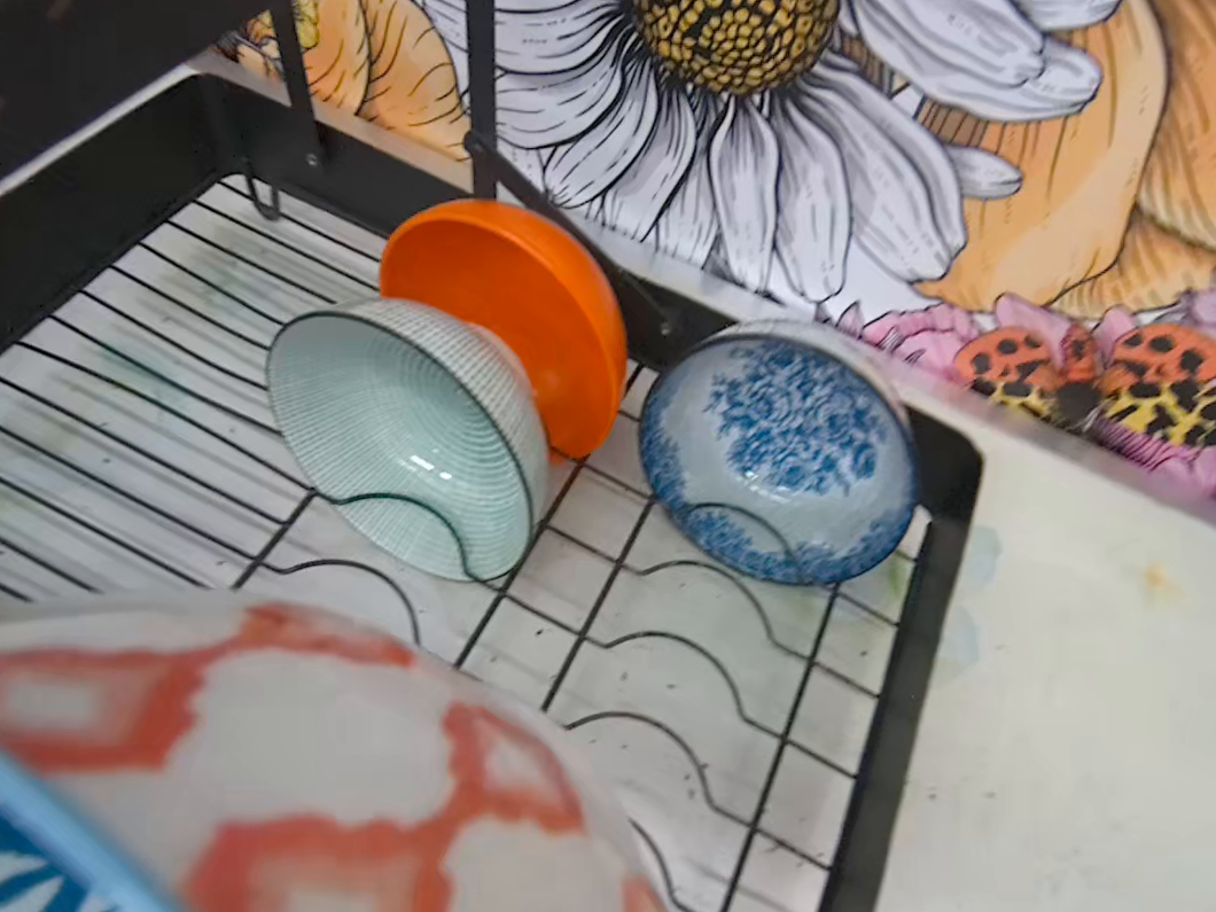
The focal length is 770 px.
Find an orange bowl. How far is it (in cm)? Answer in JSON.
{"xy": [477, 259], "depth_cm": 30.8}
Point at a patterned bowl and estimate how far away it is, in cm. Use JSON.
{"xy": [400, 392], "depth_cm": 30.8}
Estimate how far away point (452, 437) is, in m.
0.317
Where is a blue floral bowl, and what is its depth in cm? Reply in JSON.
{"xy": [776, 431], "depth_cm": 35.7}
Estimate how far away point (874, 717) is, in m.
0.313
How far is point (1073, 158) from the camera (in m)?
0.362
